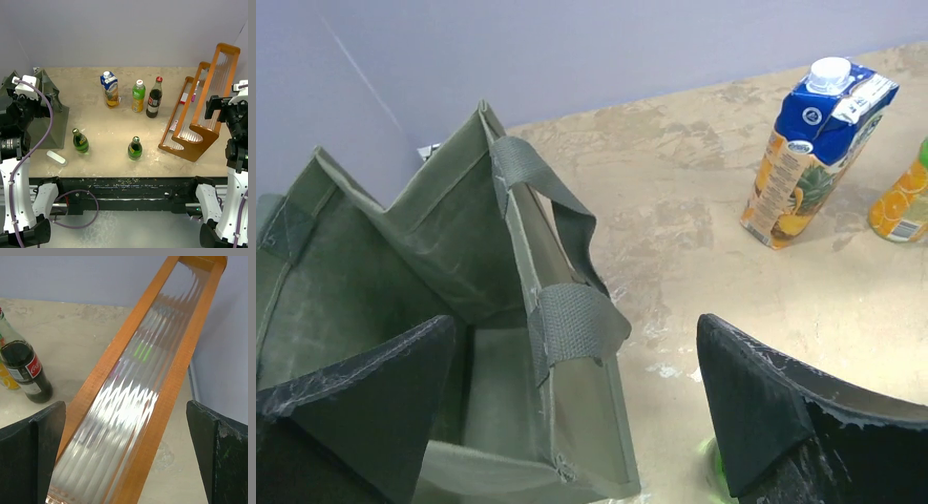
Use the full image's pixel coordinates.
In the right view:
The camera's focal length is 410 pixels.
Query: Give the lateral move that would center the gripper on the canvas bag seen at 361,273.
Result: 8 inches to the left.
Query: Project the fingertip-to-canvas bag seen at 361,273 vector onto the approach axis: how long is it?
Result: 6 inches.
